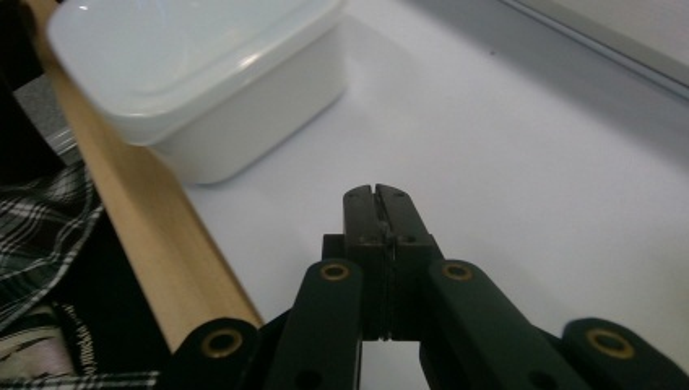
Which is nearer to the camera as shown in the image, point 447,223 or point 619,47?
point 447,223

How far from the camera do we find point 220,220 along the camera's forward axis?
18.4cm

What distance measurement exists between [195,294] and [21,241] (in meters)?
0.191

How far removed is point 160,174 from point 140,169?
0.62 inches

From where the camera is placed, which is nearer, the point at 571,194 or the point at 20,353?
the point at 571,194

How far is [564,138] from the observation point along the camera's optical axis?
18.6cm

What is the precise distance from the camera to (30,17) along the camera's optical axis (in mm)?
324

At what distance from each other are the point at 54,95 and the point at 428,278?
326mm

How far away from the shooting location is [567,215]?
0.166m

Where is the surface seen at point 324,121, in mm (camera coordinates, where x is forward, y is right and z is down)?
(207, -12, -43)

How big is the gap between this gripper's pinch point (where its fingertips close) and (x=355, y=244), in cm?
3.3

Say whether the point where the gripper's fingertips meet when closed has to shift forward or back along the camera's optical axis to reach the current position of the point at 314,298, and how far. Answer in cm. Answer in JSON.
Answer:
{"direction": "back", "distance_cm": 4.8}

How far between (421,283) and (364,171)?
0.118m

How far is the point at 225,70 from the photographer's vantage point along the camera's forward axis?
146 mm

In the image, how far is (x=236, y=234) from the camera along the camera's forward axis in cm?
17.9

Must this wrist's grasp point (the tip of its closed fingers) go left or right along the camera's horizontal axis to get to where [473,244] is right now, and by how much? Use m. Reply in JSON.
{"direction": "right", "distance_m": 0.051}

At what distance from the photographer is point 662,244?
0.510ft

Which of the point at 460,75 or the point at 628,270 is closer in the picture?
the point at 628,270

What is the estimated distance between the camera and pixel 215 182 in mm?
195

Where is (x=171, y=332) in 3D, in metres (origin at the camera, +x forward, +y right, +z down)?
(0.167, -0.082, 0.065)

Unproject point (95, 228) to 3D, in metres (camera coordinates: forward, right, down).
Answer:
(0.262, -0.186, 0.025)

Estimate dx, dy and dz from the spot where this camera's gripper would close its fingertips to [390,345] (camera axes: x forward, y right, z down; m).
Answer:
(0.035, 0.011, 0.057)

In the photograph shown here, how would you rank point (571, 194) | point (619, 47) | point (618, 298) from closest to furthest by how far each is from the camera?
point (618, 298)
point (571, 194)
point (619, 47)

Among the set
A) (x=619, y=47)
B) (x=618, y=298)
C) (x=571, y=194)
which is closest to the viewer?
(x=618, y=298)

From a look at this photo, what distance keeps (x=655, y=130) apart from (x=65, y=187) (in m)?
0.421

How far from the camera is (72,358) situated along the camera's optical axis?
0.223 meters

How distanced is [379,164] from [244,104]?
75mm
